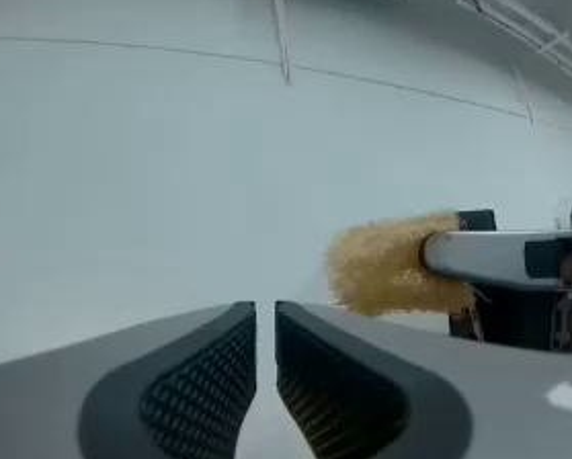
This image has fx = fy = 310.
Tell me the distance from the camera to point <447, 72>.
1.97 m.
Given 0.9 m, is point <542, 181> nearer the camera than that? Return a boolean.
False
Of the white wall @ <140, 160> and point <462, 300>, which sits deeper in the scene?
The white wall @ <140, 160>.
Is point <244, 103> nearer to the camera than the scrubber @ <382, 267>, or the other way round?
The scrubber @ <382, 267>.
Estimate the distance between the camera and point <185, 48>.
1.28 m.
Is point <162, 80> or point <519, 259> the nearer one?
Point <519, 259>.
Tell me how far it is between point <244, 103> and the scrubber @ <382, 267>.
1.34 m.
